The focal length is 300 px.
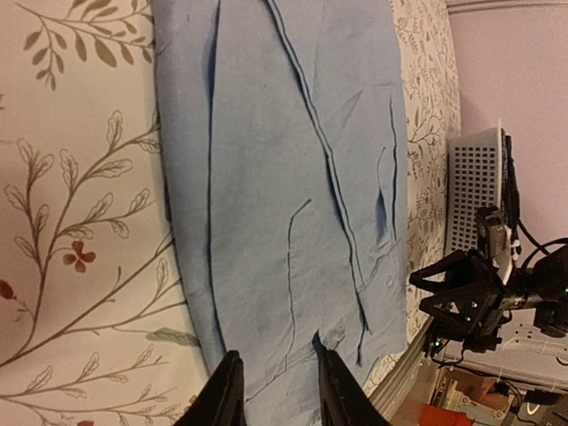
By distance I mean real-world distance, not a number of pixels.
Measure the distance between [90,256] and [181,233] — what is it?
4.1 cm

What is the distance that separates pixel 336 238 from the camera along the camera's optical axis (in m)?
0.209

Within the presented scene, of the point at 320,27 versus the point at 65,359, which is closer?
the point at 65,359

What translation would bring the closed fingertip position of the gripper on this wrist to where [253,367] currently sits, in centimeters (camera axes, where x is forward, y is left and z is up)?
(6.6, 1.6, -4.1)

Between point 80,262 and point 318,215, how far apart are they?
0.138 metres

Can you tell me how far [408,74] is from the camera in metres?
0.329

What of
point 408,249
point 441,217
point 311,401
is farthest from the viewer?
point 441,217

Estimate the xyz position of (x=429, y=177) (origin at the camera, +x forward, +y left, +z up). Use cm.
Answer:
(41.1, -22.1, 4.7)

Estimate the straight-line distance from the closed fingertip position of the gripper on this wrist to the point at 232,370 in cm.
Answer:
2.2

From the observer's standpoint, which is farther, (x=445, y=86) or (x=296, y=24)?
(x=445, y=86)

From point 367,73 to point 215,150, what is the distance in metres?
0.162

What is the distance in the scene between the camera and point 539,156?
544mm

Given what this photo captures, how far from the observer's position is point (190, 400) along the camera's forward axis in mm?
136

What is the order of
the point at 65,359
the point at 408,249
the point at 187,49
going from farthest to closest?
1. the point at 408,249
2. the point at 187,49
3. the point at 65,359

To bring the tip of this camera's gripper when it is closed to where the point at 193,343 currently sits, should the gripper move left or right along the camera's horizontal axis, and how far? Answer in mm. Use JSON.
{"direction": "left", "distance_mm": 44}

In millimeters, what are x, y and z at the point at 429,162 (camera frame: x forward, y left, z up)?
(405, -217, 68)

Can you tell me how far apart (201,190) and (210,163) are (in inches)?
0.49

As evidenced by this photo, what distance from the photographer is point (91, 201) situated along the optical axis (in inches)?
3.89

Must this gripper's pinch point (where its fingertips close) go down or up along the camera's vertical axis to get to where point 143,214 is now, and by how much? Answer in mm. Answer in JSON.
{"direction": "up", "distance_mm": 50}

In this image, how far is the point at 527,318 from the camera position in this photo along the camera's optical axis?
0.547 m

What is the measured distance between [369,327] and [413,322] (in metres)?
0.213

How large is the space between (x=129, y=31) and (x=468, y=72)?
80.3 cm

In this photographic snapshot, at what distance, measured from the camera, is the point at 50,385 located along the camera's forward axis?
83 millimetres

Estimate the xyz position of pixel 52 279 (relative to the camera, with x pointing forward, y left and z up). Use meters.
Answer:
(0.088, 0.084, -0.026)

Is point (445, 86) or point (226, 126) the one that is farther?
point (445, 86)

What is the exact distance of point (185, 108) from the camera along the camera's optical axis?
118 mm

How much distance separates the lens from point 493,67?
0.575 m
